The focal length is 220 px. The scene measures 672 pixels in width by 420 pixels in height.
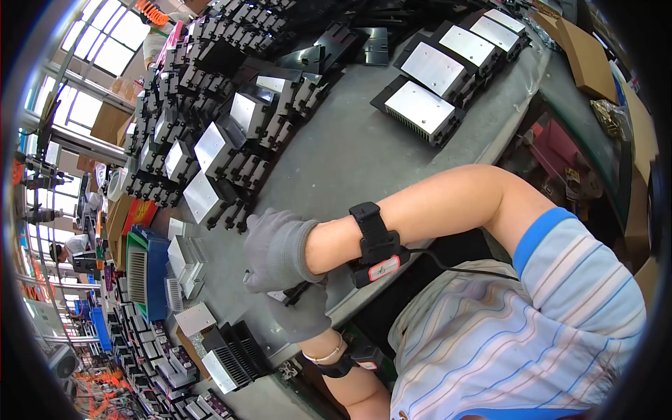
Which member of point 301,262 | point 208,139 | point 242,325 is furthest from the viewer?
point 242,325

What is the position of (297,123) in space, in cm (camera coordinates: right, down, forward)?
(-7.6, -16.8, 39.2)

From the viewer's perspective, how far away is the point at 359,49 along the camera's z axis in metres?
0.376

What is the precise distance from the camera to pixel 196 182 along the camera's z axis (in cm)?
33.0

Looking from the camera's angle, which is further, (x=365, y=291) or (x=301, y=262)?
(x=365, y=291)

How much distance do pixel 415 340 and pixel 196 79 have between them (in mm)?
786

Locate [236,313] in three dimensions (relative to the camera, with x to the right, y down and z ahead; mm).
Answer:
(-211, 222, 383)

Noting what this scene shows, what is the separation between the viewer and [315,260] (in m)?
0.185

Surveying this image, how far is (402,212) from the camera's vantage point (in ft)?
0.597

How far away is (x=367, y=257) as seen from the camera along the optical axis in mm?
186

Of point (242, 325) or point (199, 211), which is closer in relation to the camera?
point (199, 211)

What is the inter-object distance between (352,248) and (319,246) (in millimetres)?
28

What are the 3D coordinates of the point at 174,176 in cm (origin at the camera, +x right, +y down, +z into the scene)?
(-32.1, -6.5, 33.3)

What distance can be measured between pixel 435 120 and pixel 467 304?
0.815ft

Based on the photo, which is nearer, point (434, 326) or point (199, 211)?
point (434, 326)

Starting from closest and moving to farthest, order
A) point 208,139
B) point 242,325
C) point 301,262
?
1. point 301,262
2. point 208,139
3. point 242,325

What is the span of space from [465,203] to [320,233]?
13.7 cm

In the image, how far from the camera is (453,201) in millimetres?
173

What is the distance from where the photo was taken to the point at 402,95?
10.85 inches

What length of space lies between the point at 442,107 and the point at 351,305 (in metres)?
0.333

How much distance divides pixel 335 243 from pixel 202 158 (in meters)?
0.274

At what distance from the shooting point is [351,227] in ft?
0.611

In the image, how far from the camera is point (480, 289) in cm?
23.9
